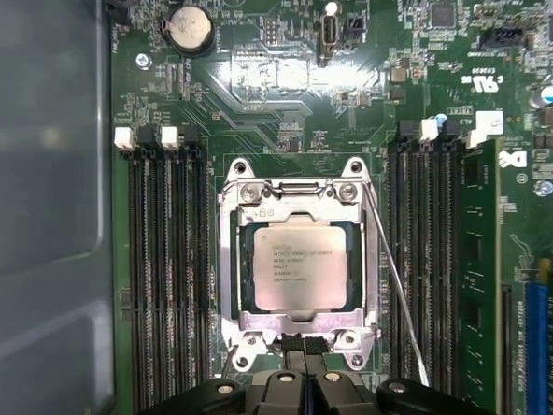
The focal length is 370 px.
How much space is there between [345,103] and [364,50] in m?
0.03

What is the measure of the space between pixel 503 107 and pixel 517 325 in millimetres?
109

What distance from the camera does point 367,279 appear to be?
0.18 metres

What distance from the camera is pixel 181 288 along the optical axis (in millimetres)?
180

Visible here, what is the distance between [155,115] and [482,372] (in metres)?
0.19

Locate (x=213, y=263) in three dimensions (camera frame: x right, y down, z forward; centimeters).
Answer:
(-3.1, 2.7, 18.0)

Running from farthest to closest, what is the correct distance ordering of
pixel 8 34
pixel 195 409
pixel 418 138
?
pixel 418 138 > pixel 8 34 > pixel 195 409

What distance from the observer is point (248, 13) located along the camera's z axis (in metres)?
0.18

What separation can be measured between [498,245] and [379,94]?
3.45 inches

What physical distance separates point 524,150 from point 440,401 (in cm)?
13.9

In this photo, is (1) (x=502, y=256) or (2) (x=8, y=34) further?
(1) (x=502, y=256)

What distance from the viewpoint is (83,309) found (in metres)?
0.16

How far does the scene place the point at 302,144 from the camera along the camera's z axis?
181mm

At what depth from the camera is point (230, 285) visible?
0.589 ft

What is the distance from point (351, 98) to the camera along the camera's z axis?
0.18 meters

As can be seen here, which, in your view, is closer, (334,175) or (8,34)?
(8,34)

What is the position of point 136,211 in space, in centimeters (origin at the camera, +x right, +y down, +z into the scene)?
(-6.7, 0.2, 17.9)

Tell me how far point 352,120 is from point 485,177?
0.07 meters

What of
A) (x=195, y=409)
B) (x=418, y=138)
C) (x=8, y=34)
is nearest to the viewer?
(x=195, y=409)

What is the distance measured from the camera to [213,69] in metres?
0.18

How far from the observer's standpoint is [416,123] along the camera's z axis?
0.549 feet

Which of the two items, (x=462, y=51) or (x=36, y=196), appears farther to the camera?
(x=462, y=51)

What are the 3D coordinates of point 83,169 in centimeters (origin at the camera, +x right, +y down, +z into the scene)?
(-8.4, -1.7, 16.2)
